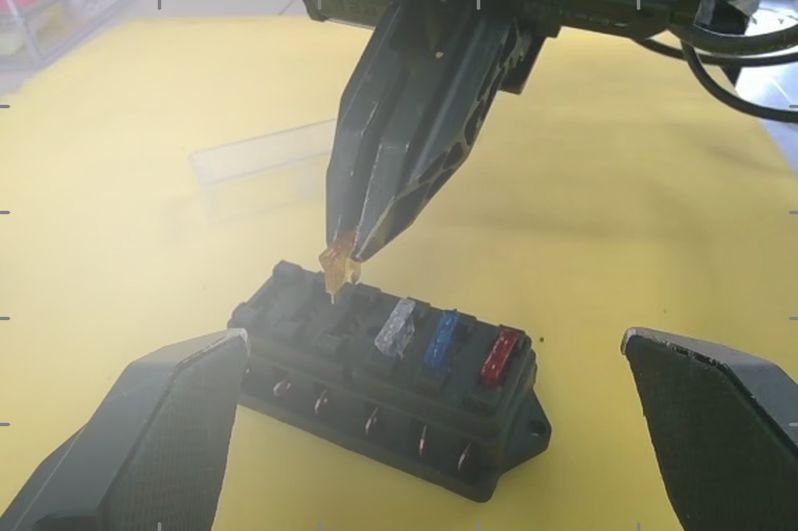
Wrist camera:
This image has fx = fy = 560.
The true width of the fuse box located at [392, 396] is 5.0 centimetres.
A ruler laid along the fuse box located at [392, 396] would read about 10.4 centimetres.
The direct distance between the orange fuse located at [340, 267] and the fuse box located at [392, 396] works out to 4.0 centimetres.
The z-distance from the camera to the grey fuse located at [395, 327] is 16.3 centimetres.
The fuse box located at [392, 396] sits 15.7 centimetres from the camera.
